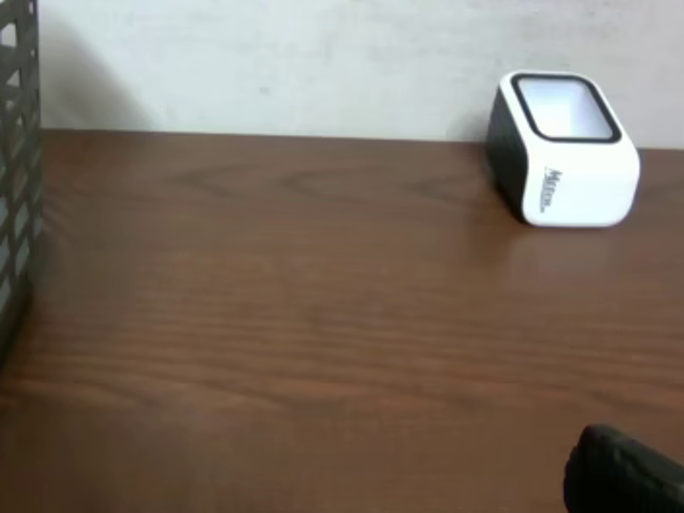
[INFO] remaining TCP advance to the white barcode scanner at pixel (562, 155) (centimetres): 37.6
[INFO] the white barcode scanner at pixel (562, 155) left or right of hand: right
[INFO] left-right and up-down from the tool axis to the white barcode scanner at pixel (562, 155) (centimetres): right 22.1, down 7.8
